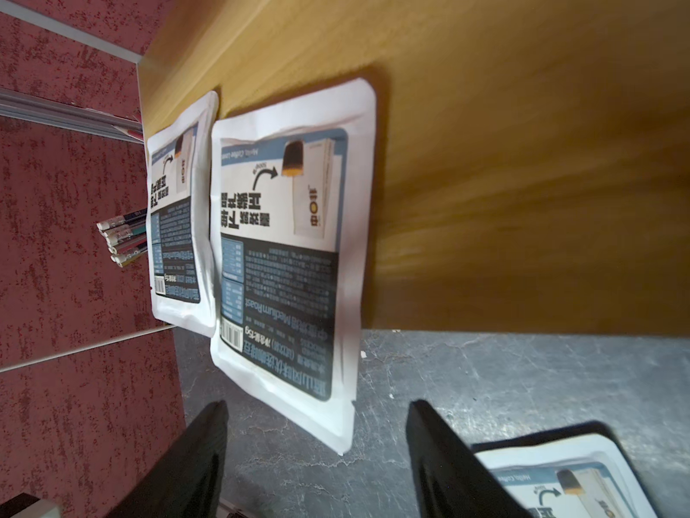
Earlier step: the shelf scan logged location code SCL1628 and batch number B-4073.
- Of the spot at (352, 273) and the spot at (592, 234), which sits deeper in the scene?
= spot at (352, 273)
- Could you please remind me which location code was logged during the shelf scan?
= The location code logged was SCL1628.
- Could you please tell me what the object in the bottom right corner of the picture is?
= A white packet with a printed label
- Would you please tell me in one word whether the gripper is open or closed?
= Open
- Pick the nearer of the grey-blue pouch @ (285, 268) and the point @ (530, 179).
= point @ (530, 179)
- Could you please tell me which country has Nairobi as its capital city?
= Nairobi is the capital city of Kenya.
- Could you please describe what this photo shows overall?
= Two white packets with blue and dark grey printed labels rest at the edge of a wooden surface, and part of a similar packet is visible on the grey surface at the lower right. A reddish, tile-like surface with pale lines is on the left, with a small bundle of thin sticks or pencils near the packets. Two black gripper fingers reach in from the bottom of the picture.
